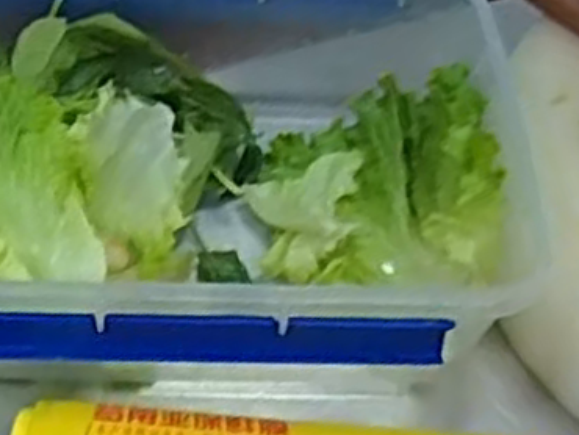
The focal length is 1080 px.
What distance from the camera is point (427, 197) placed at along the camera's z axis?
65.4cm

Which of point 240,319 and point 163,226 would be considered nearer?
point 240,319

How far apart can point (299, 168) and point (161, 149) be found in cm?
9.3

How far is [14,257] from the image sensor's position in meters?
0.55

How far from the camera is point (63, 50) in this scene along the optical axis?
62.3 centimetres

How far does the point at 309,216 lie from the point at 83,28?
0.17 metres

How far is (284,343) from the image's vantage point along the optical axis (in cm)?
51.9

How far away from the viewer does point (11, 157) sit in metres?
0.58

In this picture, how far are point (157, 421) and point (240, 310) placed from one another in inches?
2.61

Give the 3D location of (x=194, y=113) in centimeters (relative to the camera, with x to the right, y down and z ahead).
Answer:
(-5.8, -6.3, 65.3)

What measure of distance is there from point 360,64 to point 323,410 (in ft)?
0.73

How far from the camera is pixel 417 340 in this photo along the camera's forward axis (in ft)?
1.75

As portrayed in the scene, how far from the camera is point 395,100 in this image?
0.65 metres

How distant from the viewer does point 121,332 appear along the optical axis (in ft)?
1.67

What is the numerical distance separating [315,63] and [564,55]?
154 millimetres

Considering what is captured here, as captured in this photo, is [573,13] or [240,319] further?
[573,13]

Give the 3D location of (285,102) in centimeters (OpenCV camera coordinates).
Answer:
(-0.3, -7.7, 72.5)

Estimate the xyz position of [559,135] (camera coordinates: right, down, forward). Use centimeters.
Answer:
(14.8, -4.5, 60.8)

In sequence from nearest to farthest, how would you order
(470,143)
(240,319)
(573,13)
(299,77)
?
1. (240,319)
2. (470,143)
3. (573,13)
4. (299,77)

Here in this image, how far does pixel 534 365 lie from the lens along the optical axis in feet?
2.03

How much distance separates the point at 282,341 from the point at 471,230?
0.400ft

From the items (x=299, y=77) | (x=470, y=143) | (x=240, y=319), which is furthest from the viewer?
(x=299, y=77)

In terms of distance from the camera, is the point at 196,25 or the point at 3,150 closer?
the point at 3,150
